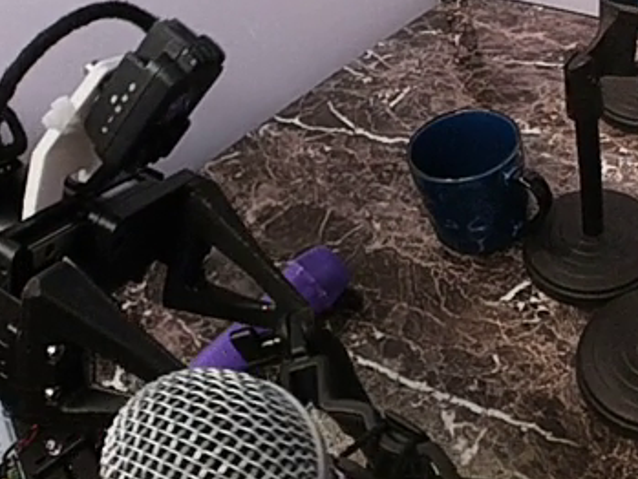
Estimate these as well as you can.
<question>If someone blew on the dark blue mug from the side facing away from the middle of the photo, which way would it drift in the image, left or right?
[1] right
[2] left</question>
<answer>2</answer>
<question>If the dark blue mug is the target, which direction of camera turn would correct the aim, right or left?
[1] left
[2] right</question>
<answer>2</answer>
